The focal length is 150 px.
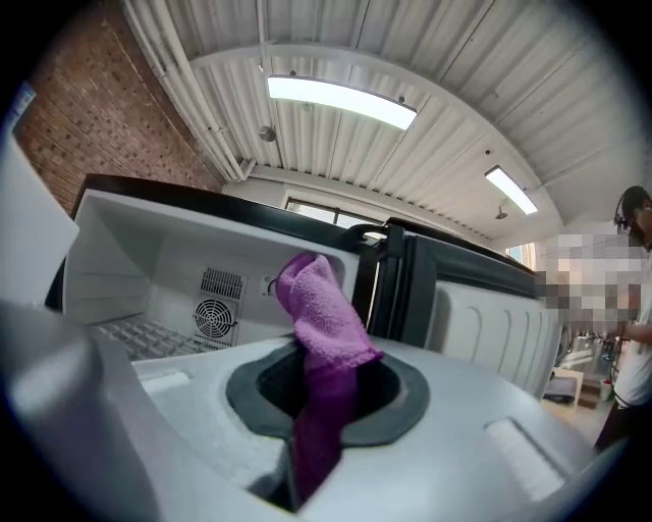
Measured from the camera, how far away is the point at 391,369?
0.200ft

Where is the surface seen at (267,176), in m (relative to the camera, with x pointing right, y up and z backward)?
(-0.957, 1.275, -2.142)

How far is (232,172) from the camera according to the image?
180.4 cm

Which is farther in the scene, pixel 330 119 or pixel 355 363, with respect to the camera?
pixel 330 119

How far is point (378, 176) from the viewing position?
198.1cm

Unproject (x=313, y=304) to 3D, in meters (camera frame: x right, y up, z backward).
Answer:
(-0.010, -0.028, -0.092)

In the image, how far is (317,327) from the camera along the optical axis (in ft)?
0.279

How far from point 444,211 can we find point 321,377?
10.384 ft

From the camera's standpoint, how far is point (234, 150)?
5.851 feet

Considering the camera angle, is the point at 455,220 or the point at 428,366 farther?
the point at 455,220

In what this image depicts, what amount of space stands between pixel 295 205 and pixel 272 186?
0.504 m

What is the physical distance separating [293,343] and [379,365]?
0.050m

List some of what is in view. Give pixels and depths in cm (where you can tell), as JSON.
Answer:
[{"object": "round fan grille", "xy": [216, 307]}, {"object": "wire shelf", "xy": [132, 331]}, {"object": "cloth", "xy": [323, 331], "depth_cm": 8.3}]

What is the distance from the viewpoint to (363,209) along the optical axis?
2.455m

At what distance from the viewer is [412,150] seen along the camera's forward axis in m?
1.395

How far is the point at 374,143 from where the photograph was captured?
57.00 inches

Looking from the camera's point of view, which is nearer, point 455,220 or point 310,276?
point 310,276
